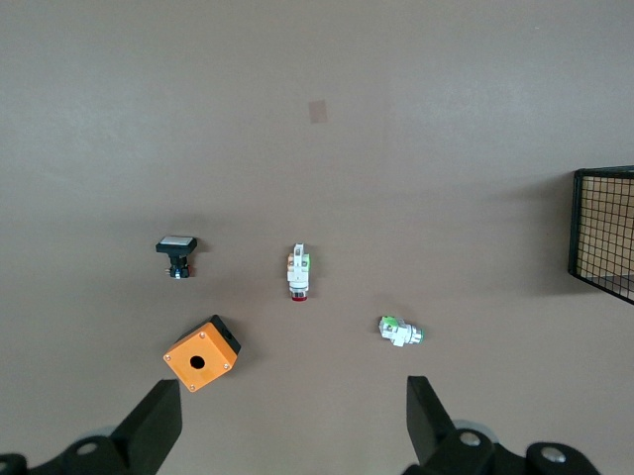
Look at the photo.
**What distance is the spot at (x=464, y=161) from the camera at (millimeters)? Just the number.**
545

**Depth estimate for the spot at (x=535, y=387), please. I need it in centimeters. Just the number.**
61.9

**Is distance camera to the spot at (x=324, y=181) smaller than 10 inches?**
no

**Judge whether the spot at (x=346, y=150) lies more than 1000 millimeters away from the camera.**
no

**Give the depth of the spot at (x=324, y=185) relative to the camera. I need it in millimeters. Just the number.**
557

